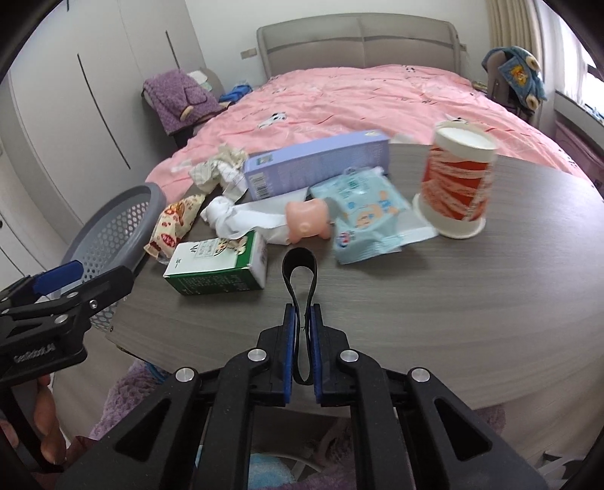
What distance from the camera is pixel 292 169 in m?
0.211

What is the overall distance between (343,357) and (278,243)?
13.2cm

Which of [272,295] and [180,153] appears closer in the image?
[272,295]

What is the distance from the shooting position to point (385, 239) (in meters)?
0.150

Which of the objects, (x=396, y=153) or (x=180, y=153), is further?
(x=180, y=153)

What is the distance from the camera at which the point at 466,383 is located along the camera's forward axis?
0.097 meters

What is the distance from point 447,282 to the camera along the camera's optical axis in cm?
14.3

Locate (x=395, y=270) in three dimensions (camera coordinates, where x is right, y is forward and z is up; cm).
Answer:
(6.7, 15.9, -1.3)

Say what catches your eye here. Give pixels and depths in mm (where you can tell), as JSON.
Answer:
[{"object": "knotted white cloth", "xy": [241, 218], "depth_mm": 191}, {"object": "black elastic band", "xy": [299, 264]}, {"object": "snack wrapper", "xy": [174, 225], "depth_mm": 198}, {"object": "pink pig toy", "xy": [305, 218], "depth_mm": 158}, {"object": "milk carton", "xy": [214, 264], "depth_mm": 157}, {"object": "grey table", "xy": [453, 301], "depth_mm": 133}]

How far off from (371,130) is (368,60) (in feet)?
6.752

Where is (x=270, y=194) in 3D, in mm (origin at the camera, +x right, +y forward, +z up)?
(-33, 227, 59)

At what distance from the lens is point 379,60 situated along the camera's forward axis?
1.433m

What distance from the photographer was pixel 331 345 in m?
0.085

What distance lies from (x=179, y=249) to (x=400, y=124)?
0.517m

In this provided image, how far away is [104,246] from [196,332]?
372mm

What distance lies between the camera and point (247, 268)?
0.488 feet

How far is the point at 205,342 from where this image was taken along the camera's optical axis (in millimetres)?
150

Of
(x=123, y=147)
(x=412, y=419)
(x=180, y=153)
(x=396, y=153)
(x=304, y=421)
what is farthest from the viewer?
(x=123, y=147)
